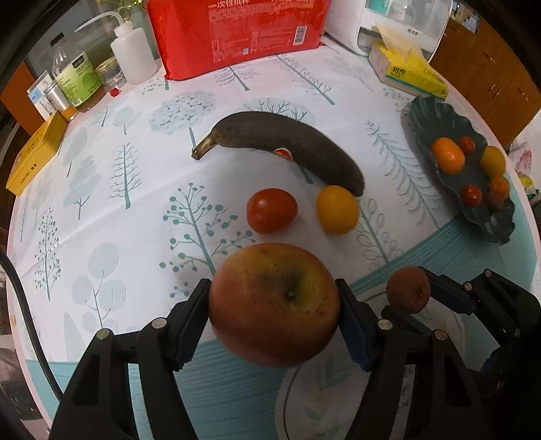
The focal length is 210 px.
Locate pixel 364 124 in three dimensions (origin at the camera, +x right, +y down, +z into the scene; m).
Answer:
(0.109, -0.120, 0.199)

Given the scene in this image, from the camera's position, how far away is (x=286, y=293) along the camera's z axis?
81 mm

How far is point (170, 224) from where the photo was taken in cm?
15.8

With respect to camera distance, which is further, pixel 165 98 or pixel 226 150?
pixel 165 98

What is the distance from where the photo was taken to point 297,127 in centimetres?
15.5

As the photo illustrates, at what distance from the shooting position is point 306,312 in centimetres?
7.9

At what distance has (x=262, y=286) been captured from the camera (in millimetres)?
80

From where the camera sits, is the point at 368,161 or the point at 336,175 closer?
the point at 336,175

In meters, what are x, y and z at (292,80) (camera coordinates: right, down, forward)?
(0.031, -0.199, 0.225)

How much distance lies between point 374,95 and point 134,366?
415mm

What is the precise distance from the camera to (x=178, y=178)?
0.564ft

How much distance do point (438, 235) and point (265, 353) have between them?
193 mm

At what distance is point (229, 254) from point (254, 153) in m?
0.093

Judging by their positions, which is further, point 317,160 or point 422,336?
point 317,160

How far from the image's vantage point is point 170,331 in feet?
0.231

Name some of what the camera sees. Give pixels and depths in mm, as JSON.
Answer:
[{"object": "blackened banana", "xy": [290, 148], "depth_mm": 157}, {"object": "red tomato", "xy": [271, 210], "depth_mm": 135}, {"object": "blotchy red-yellow apple", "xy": [273, 304], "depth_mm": 76}, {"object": "yellow fruit", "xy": [337, 209], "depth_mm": 134}]

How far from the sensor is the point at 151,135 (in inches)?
7.57

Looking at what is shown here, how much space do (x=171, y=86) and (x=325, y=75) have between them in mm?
223
